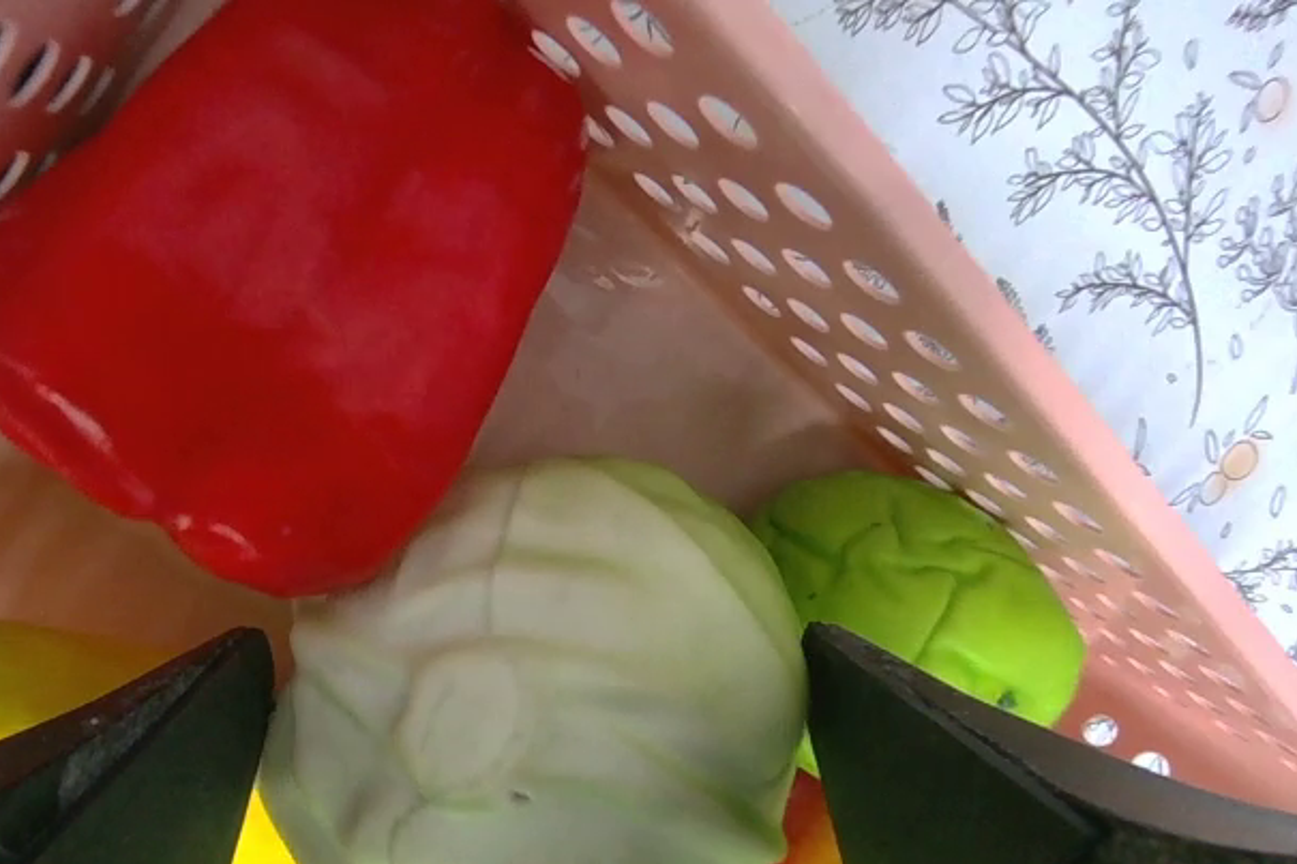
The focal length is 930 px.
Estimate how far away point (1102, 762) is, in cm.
8.8
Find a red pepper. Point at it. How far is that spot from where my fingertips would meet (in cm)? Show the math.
Where the fingertips would meet: at (533, 639), depth ≈ 14.9 cm
Red pepper: at (230, 316), depth ≈ 10.5 cm
Ahead = object depth − fingertip depth = 10.5 − 14.9 = -4.4 cm
Right of the fingertips ≈ -3.4 cm
Down from the fingertips ≈ -4.2 cm
Straight-line distance = √(ahead² + right² + down²) = √((-4.4)² + (-3.4)² + (-4.2)²) = 7.0 cm
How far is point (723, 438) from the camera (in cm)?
20.1
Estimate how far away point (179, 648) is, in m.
0.191
